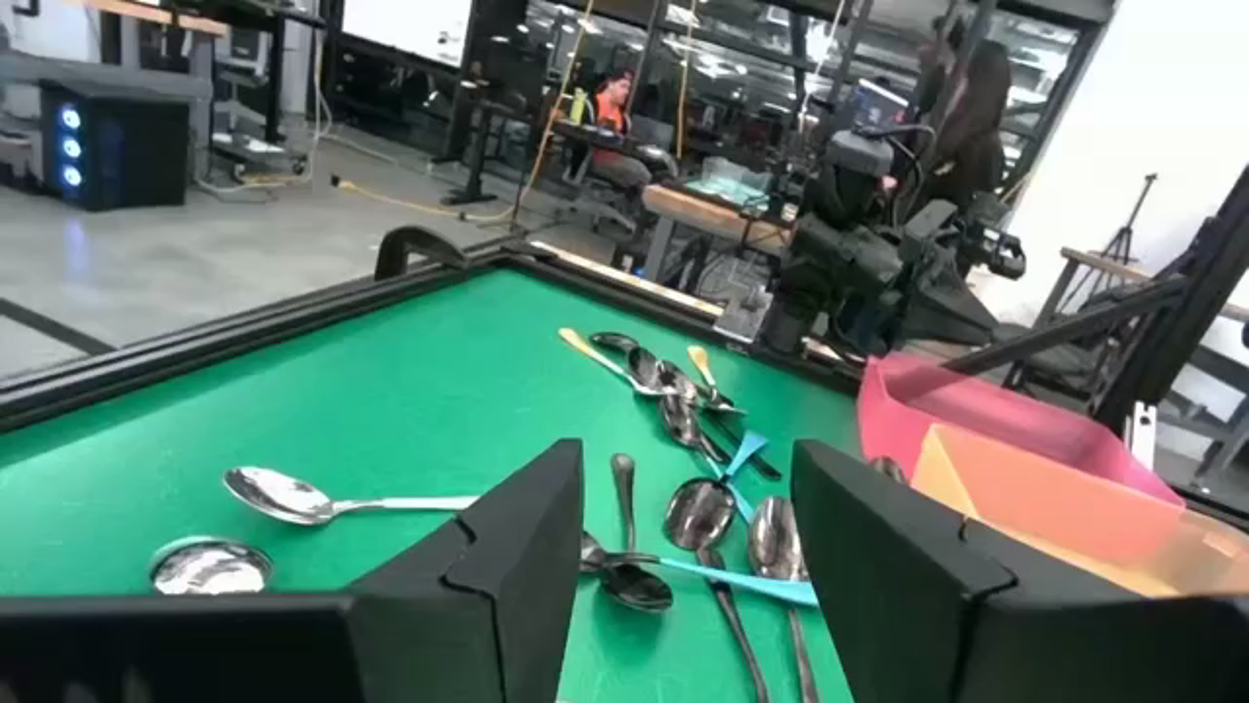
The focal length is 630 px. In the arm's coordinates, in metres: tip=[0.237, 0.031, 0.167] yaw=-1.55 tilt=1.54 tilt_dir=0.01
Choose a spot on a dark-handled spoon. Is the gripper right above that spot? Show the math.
Dark-handled spoon: at (709, 557)
Spot straight below the gripper: below the picture
Offset right in the picture ≈ 0.087 m
Offset up in the picture ≈ 0.206 m
Picture right, in the arm's axes = (cos(yaw), sin(yaw)) = (cos(-1.55), sin(-1.55)) = (0.021, -1.000)
Picture up, in the arm's axes = (-sin(yaw), cos(yaw)) = (1.000, 0.021)
Move = offset right * picture right + offset up * picture up = 0.087 * (0.021, -1.000) + 0.206 * (1.000, 0.021) = (0.208, -0.083) m
New position = tip + move = (0.237, 0.031) + (0.208, -0.083) = (0.445, -0.052) m
Distance to move = sqrt(0.208^2 + (-0.083)^2) = 0.224 m
Lined up (within 0.02 m)? 0.224 >= 0.02, so no
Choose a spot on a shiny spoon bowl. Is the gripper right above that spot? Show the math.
Shiny spoon bowl: at (201, 565)
Spot straight below the gripper: below the picture
Offset right in the picture ≈ -0.147 m
Offset up in the picture ≈ 0.113 m
Picture right, in the arm's axes = (cos(yaw), sin(yaw)) = (cos(-1.55), sin(-1.55)) = (0.021, -1.000)
Picture up, in the arm's axes = (-sin(yaw), cos(yaw)) = (1.000, 0.021)
Move = offset right * picture right + offset up * picture up = -0.147 * (0.021, -1.000) + 0.113 * (1.000, 0.021) = (0.110, 0.149) m
New position = tip + move = (0.237, 0.031) + (0.110, 0.149) = (0.347, 0.180) m
Distance to move = sqrt(0.110^2 + 0.149^2) = 0.185 m
Lined up (within 0.02 m)? 0.185 >= 0.02, so no
